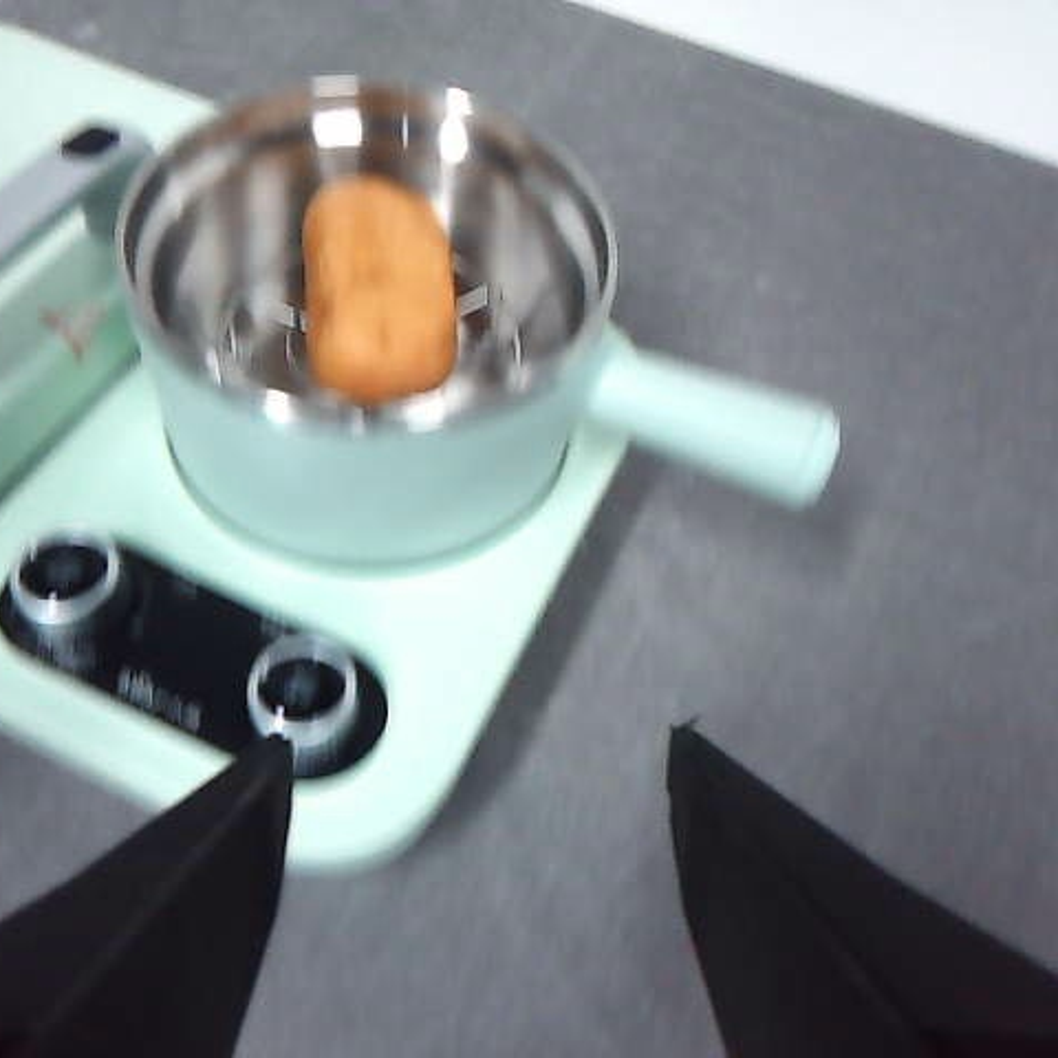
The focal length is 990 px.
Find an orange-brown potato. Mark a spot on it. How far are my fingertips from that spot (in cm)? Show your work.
Where the fingertips would meet: at (486, 764), depth ≈ 12.3 cm
Orange-brown potato: at (380, 292), depth ≈ 32.1 cm
Forward = object depth − fingertip depth = 32.1 − 12.3 = 19.8 cm
Right of the fingertips ≈ -3.3 cm
Down from the fingertips ≈ -10.5 cm
Straight-line distance = √(forward² + right² + down²) = √(19.8² + (-3.3)² + (-10.5)²) = 22.7 cm
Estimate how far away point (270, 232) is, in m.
0.355
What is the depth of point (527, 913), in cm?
34.5
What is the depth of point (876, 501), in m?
0.459
